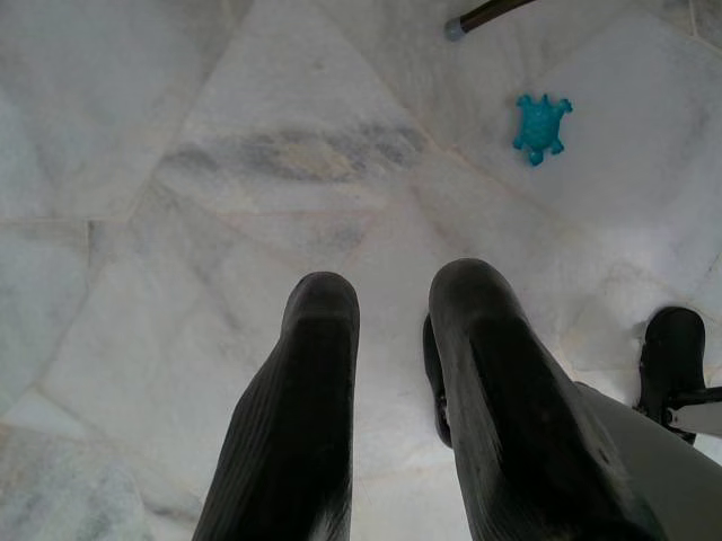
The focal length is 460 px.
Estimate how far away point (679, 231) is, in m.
0.607
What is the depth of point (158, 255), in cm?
67.2
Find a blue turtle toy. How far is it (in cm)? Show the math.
Location: (539, 117)
Endpoints: (540, 162), (545, 94)
Size in the image = √((545 - 540)² + (162 - 94)²) = 68 px
Physical size ≈ 8.7 cm
Distance from the camera = focal length · physical size / size in the image = 460 · 8.7 / 68 = 58.9 cm
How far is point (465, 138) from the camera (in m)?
0.623
